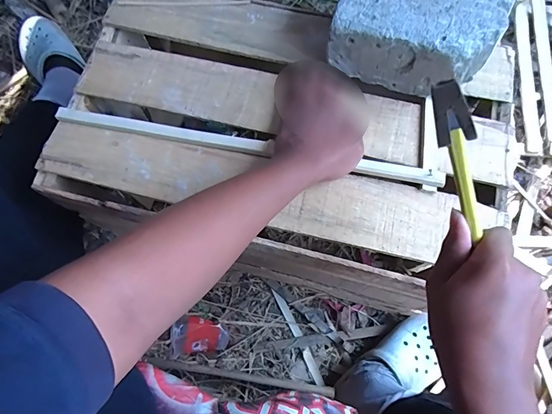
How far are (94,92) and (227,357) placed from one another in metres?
0.537

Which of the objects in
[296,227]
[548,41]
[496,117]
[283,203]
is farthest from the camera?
[548,41]

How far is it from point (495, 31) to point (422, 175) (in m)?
0.173

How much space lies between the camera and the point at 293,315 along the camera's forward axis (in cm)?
77.2

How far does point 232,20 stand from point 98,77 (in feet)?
0.680

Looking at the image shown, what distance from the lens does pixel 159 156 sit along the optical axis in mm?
487

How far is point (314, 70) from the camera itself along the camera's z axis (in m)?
0.482

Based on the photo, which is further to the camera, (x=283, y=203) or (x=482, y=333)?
(x=283, y=203)

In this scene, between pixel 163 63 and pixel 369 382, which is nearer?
pixel 163 63

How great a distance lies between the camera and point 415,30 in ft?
1.390

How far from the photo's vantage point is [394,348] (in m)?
0.681

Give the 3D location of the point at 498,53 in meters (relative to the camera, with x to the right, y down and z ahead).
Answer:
(0.313, -0.215, 0.530)

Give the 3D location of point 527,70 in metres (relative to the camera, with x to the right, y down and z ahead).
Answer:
(0.553, -0.300, 0.831)

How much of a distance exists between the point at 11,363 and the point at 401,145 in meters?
0.451

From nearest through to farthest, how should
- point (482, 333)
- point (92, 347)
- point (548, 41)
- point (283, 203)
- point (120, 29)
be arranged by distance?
point (92, 347) → point (482, 333) → point (283, 203) → point (120, 29) → point (548, 41)

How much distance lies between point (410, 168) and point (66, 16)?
0.910 meters

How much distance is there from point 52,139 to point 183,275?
0.330 metres

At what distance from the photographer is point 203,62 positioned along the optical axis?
529 millimetres

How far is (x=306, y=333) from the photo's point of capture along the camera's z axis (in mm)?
763

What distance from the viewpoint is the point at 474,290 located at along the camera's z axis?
0.274 meters

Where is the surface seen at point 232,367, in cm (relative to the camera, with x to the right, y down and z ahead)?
(-8.6, 32.1, 75.4)

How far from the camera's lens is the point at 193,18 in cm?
55.6

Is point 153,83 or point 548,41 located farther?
point 548,41
